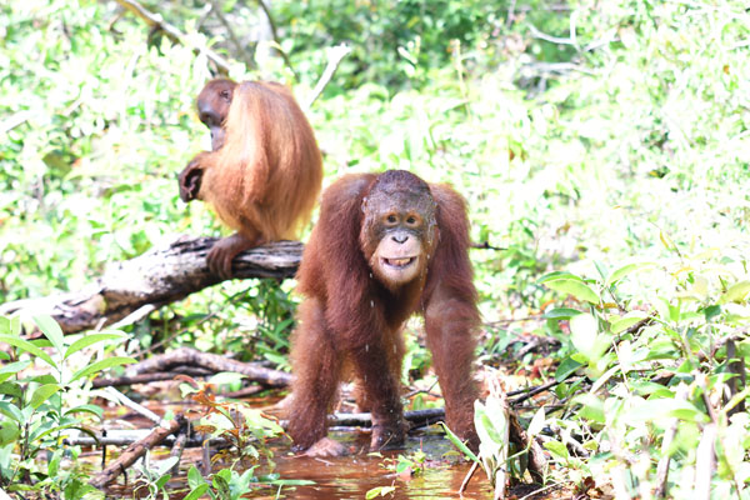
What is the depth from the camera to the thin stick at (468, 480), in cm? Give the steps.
Edge pixels: (477, 462), (459, 494)
True size parallel to the image plane ≈ 11.9 cm
Size in the image = √((477 - 459)² + (494 - 462)²) = 37 px
Focal length ≈ 860 px
Depth = focal length · true size / size in the image = 860 · 11.9 / 37 = 276.6 cm
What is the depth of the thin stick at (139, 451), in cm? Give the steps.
Edge pixels: (91, 484), (186, 418)
True size parallel to the image plane ≈ 42.1 cm
Size in the image = √((186 - 91)² + (484 - 418)²) = 116 px
Depth = focal length · true size / size in the image = 860 · 42.1 / 116 = 312.1 cm
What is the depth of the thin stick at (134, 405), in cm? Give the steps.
Edge pixels: (102, 388), (160, 424)
True size parallel to the image plane ≈ 29.7 cm
Size in the image = √((160 - 102)² + (424 - 388)²) = 68 px
Depth = focal length · true size / size in the image = 860 · 29.7 / 68 = 375.6 cm
